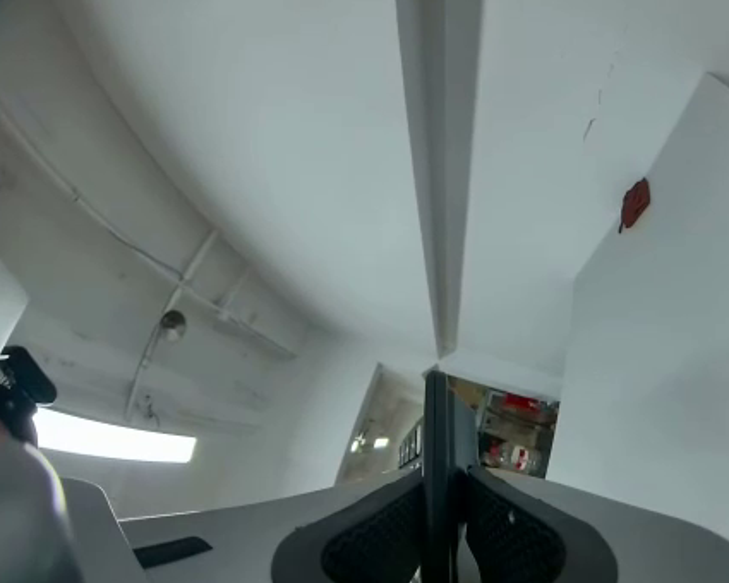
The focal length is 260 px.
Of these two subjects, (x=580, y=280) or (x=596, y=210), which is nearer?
(x=596, y=210)

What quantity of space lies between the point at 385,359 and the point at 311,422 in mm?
929

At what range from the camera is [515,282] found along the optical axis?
113.3 centimetres

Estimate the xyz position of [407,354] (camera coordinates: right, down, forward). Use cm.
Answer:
(39.6, 59.5, 241.4)

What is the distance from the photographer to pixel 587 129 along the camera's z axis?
0.487m

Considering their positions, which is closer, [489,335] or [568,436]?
[568,436]

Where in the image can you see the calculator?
(438, 492)

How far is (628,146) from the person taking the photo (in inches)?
17.41

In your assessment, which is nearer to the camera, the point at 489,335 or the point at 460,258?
the point at 460,258

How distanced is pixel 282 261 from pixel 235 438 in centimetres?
191.5

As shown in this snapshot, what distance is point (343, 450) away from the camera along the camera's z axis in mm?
2108

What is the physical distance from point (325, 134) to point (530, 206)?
706mm

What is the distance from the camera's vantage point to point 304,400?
2.420 metres

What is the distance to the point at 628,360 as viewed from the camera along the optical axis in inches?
15.13

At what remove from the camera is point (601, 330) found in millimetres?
563

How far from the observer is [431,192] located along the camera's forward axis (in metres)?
0.945

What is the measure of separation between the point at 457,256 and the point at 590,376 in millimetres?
800

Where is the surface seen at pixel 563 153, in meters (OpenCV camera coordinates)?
(0.531, -0.432, 0.579)
